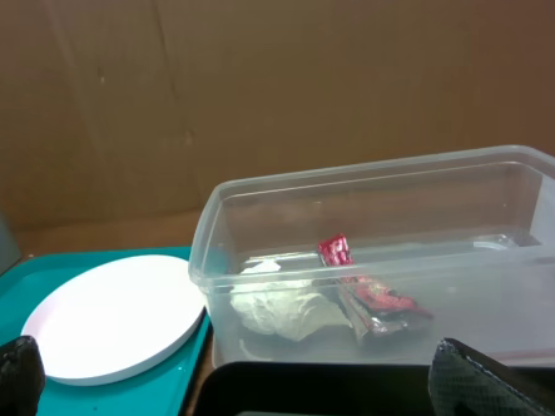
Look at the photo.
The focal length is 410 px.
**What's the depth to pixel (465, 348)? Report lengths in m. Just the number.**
0.088

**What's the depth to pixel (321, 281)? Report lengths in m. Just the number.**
0.277

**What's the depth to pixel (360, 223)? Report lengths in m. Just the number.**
0.460

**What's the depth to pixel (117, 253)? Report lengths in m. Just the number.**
0.511

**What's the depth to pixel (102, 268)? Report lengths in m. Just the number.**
0.459

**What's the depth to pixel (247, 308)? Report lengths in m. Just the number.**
0.299

